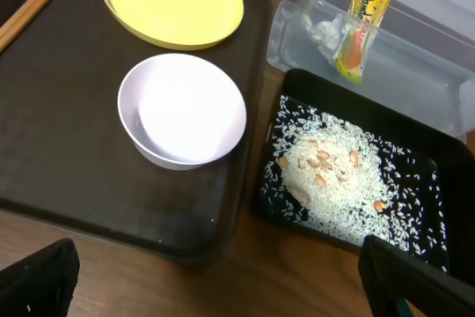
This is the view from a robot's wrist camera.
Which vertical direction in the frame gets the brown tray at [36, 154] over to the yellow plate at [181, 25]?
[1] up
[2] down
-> [1]
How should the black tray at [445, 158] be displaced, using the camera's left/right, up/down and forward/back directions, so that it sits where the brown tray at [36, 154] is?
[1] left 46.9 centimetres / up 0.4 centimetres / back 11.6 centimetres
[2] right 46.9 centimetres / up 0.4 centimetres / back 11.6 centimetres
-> [1]
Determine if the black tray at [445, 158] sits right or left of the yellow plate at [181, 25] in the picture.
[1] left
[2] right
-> [2]
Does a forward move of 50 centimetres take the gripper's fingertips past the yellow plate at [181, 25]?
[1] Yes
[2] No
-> [1]
